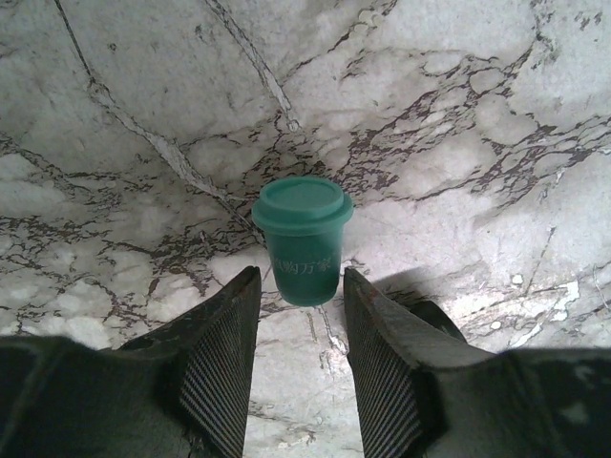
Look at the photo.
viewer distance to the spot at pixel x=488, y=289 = 17 centimetres
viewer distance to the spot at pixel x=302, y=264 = 13 centimetres
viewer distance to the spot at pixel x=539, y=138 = 15 centimetres
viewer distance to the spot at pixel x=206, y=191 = 15 centimetres
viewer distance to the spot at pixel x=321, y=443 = 19 centimetres
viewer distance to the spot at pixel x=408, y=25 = 14 centimetres
